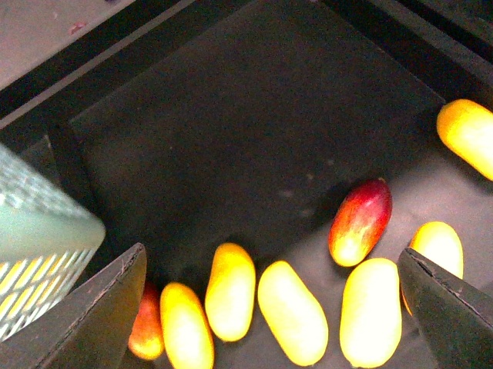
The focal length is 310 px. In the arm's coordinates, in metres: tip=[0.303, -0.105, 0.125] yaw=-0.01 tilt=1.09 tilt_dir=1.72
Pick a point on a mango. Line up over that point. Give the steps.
Mango: at (360, 221)
Spot straight below the gripper: (327, 340)
Gap right in the picture ≈ 0.057 m
Gap up in the picture ≈ 0.125 m
Picture right, in the arm's axes = (cos(yaw), sin(yaw)) = (cos(-0.01), sin(-0.01)) = (1.000, -0.010)
Picture up, in the arm's axes = (-sin(yaw), cos(yaw)) = (0.010, 1.000)
Move = gap right × picture right + gap up × picture up = 0.057 × (1.000, -0.010) + 0.125 × (0.010, 1.000) = (0.058, 0.124) m
New position = tip + move = (0.303, -0.105) + (0.058, 0.124) = (0.361, 0.019) m
Distance to move = √(0.058² + 0.124²) = 0.137 m
Lined up before the move (within 0.02 m)? 0.137 ≥ 0.02, so no
